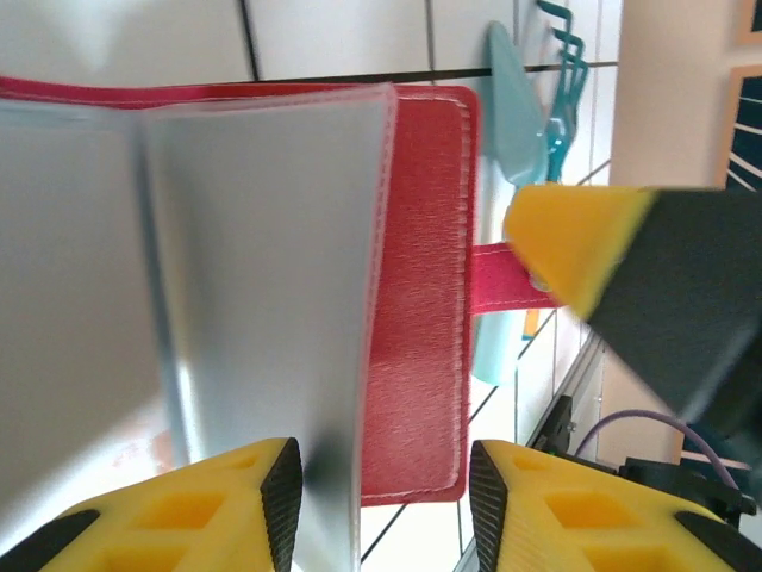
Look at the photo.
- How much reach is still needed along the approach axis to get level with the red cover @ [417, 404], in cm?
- Close to 2.4 centimetres.
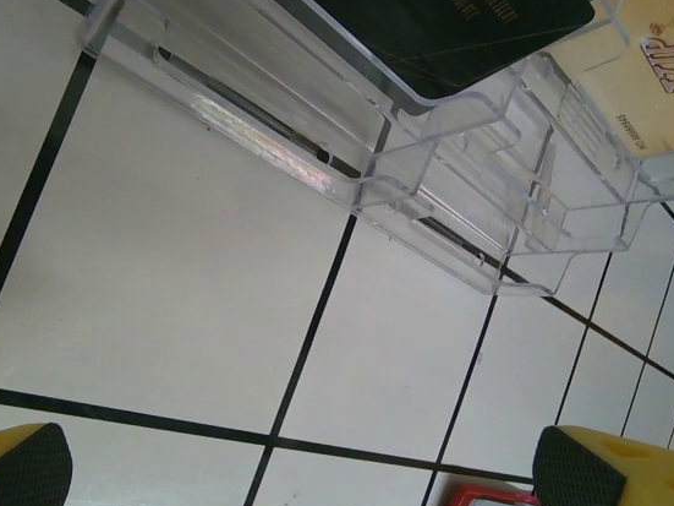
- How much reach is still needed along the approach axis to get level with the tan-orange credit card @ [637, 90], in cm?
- Close to 10.0 centimetres.
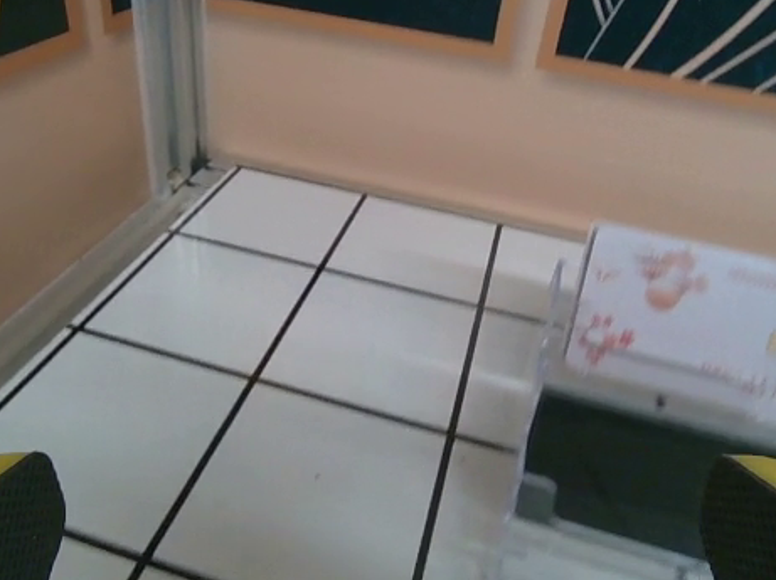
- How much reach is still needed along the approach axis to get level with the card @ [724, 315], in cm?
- Close to 14.1 centimetres.
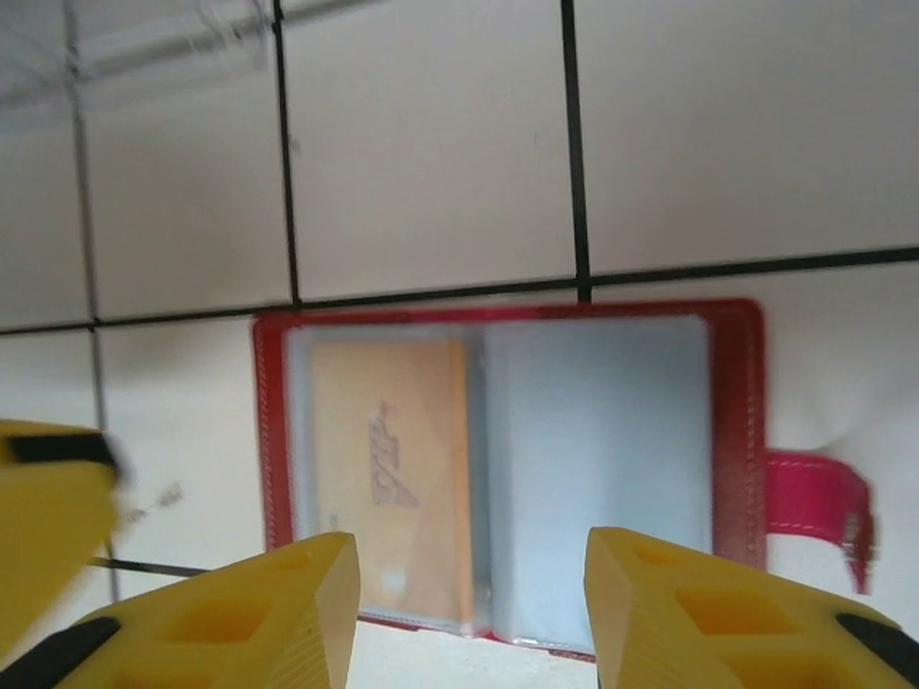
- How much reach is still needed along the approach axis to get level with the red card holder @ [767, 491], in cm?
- Close to 4.7 centimetres.
